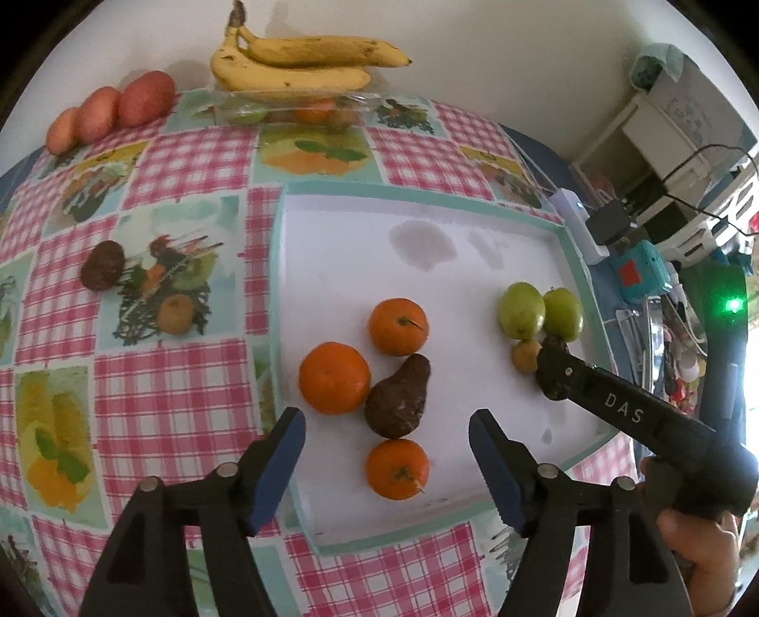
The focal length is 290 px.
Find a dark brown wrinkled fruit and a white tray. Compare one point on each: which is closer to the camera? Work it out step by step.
Dark brown wrinkled fruit: at (393, 410), depth ≈ 15.0 cm
White tray: at (336, 260), depth ≈ 20.0 cm
Compare the depths: 15.0 < 20.0
Closer to the camera: dark brown wrinkled fruit
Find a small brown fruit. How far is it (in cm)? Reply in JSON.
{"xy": [178, 311], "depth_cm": 14.0}
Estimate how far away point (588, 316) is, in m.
0.252
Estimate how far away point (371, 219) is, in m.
0.220
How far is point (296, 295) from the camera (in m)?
0.183
